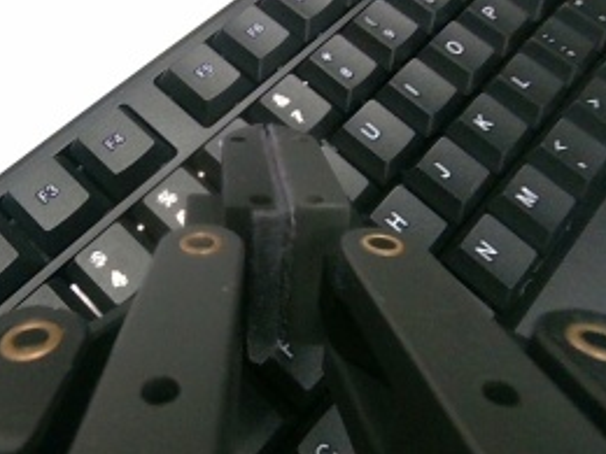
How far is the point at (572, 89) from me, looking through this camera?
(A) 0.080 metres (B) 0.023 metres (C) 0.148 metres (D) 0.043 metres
C
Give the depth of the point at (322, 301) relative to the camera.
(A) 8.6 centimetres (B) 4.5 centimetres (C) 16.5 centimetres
A
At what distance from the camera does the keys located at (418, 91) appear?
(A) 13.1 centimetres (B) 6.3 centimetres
A
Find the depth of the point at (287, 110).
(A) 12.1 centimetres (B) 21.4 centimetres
A
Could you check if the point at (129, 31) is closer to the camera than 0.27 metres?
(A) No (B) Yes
B
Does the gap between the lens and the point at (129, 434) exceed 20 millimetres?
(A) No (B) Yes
B
